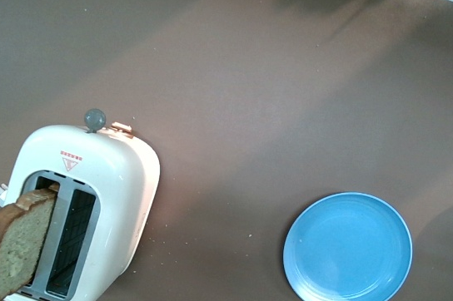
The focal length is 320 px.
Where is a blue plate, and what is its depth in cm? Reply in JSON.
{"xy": [347, 249], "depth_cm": 51.9}
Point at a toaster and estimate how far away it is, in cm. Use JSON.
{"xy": [105, 170], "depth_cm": 34.4}
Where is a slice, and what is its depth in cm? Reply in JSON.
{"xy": [11, 242], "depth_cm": 30.4}
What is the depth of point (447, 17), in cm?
46.8
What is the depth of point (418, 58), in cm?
47.7
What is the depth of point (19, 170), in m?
0.348
